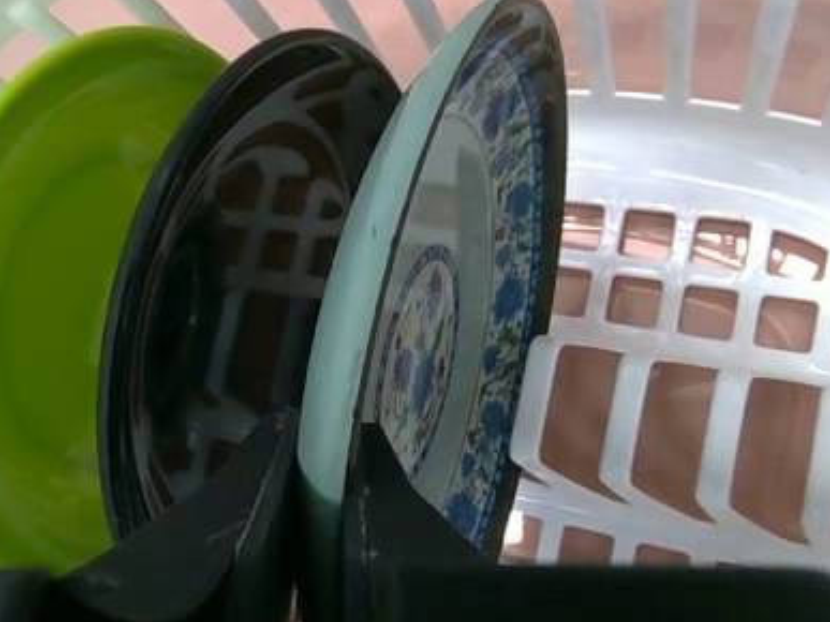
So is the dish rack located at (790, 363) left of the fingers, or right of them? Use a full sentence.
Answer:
The dish rack lies to the gripper's right.
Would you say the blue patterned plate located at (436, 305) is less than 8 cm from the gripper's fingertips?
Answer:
yes
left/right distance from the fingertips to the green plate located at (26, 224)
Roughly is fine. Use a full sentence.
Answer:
The left/right displacement of the green plate located at (26, 224) relative to the tool tip is 7 cm to the left.
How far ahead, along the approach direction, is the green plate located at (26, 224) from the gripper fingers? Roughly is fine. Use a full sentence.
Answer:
The axial distance from the jaws to the green plate located at (26, 224) is 6 cm.
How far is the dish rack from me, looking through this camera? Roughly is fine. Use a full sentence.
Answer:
The depth of the dish rack is 24 cm.
